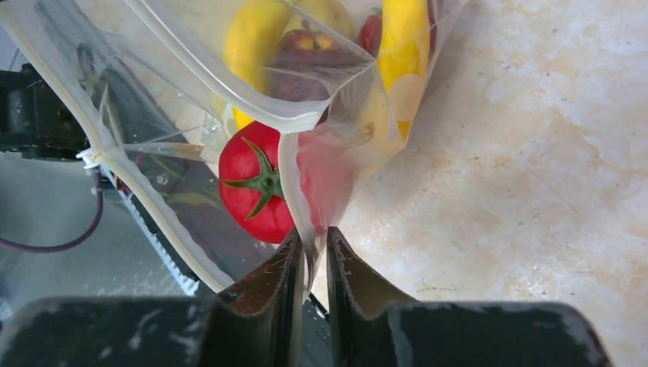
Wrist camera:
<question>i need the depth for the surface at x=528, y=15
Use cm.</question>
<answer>25.3 cm</answer>
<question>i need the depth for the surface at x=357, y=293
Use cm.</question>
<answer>7.7 cm</answer>
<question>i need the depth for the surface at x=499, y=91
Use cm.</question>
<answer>26.2 cm</answer>
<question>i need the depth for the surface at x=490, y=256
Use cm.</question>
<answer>26.7 cm</answer>
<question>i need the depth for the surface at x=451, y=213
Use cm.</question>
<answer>27.9 cm</answer>
